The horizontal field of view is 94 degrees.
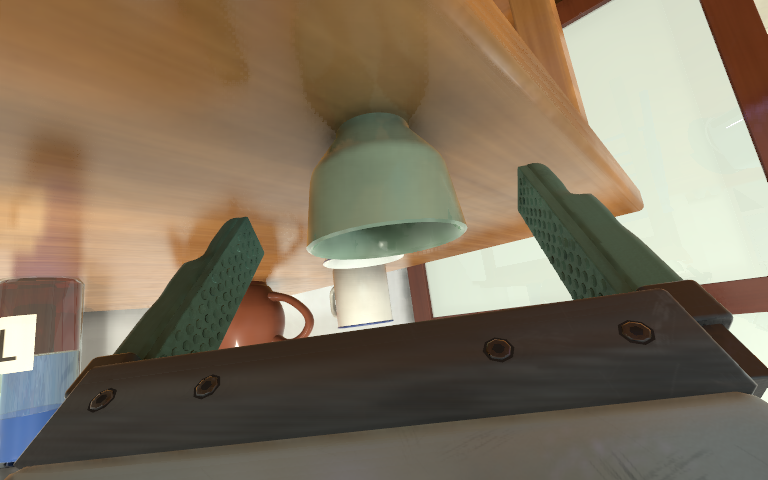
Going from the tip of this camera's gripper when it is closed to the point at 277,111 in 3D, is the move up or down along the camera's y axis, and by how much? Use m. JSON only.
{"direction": "up", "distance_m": 0.037}

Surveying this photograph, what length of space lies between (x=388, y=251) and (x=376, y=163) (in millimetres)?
64

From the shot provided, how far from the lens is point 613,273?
0.08m

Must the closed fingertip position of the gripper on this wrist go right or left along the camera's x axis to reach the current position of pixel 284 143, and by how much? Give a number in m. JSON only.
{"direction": "left", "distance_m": 0.043}

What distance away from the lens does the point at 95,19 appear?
0.09 m

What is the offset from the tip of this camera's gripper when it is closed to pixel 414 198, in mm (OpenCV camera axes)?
(11, -3, -29)

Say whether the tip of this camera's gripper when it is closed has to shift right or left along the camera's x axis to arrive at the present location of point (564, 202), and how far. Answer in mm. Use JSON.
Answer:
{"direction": "right", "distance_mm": 56}

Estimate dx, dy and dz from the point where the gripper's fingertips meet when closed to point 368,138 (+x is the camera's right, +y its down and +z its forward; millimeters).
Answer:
(-5, -26, -20)

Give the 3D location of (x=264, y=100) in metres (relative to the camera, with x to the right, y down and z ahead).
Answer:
(-0.042, -0.050, 0.129)

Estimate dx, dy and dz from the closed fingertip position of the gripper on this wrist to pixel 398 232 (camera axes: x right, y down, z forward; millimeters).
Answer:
(8, 8, 28)

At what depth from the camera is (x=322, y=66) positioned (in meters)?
0.12

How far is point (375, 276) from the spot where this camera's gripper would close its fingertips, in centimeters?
35.1

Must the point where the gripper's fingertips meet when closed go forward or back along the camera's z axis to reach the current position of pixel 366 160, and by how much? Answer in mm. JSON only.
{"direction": "back", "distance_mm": 25}

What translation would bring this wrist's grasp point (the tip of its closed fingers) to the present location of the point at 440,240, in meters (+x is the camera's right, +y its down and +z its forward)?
(0.027, 0.012, 0.016)

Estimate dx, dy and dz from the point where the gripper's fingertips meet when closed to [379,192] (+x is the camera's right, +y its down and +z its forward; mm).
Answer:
(0, -5, -30)

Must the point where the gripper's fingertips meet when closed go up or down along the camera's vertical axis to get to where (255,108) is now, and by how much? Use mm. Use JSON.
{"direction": "up", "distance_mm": 37}

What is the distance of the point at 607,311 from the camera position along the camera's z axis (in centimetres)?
6.0

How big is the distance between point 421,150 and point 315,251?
2.35 inches

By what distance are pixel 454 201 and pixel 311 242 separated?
5.5cm

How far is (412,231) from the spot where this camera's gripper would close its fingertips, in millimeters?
31
